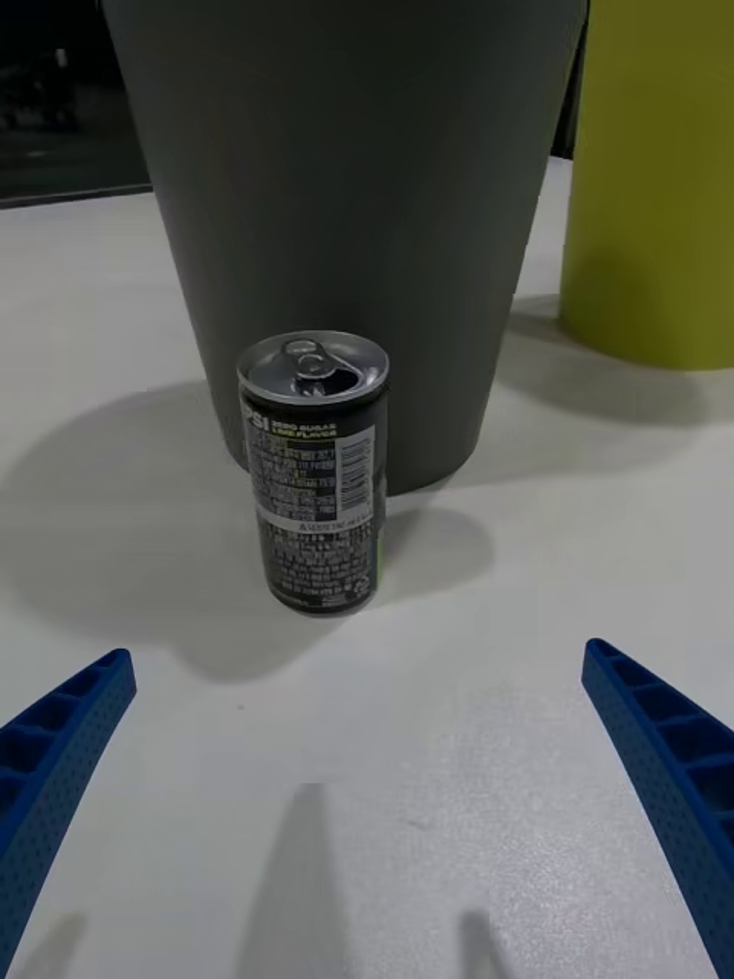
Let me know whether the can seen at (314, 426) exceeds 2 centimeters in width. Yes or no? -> Yes.
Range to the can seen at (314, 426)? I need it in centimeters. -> 19.3 centimeters.
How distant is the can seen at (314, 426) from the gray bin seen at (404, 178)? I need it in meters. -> 0.096 meters.
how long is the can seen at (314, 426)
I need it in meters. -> 0.112 meters.
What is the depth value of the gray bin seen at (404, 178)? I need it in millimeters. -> 211 millimeters.
